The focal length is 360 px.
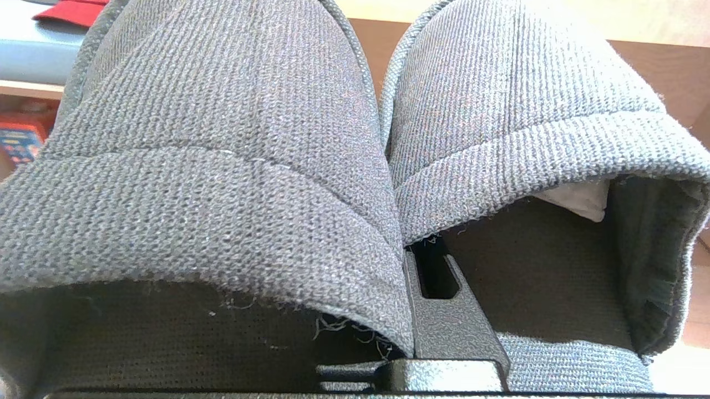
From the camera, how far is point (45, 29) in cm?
64.9

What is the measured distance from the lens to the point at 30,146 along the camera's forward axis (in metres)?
0.94

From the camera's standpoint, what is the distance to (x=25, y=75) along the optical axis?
0.69 meters
